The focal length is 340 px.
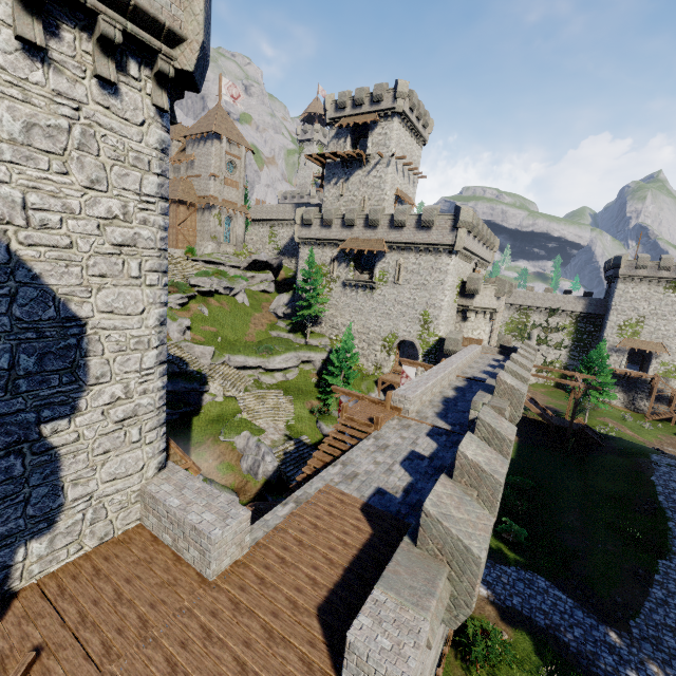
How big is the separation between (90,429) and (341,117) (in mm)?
48321

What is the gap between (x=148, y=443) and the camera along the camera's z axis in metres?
7.81

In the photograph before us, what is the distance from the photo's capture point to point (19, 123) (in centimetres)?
508

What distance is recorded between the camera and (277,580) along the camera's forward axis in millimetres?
6902

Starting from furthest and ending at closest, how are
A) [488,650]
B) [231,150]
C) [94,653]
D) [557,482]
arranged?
[231,150], [557,482], [488,650], [94,653]

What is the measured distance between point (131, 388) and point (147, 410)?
2.29 feet

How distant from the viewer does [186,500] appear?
7.51 m

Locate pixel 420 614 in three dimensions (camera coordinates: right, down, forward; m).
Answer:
(1.34, 4.46, 5.46)

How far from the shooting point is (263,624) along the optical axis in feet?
19.7

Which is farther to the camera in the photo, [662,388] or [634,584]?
[662,388]

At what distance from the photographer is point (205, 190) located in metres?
46.8

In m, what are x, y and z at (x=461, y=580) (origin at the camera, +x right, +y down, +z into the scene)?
(2.32, 4.57, 6.37)

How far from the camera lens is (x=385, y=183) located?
42.1 metres

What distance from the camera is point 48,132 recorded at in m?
5.37

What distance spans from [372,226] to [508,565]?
31755mm

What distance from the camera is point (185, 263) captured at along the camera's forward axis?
147 ft

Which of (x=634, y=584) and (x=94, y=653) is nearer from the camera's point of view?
(x=94, y=653)

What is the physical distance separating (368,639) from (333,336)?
119ft

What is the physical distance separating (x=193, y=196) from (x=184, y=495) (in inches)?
1920

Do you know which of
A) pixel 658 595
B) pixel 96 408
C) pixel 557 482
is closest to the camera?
pixel 96 408

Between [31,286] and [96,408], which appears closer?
[31,286]

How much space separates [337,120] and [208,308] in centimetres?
2971

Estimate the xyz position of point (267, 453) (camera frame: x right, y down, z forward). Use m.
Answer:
(-5.04, 8.30, 24.27)
